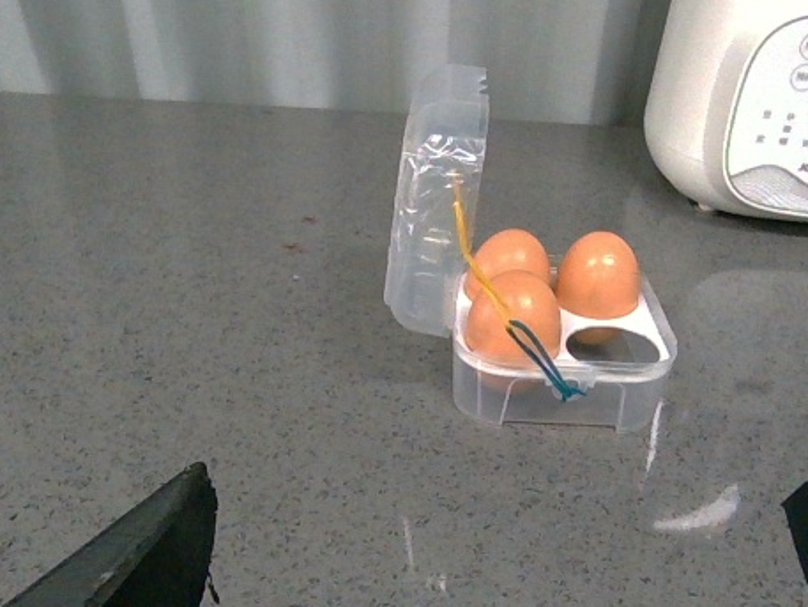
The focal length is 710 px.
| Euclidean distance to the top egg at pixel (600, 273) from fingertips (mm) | 249 |
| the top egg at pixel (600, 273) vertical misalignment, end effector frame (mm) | 70 down |
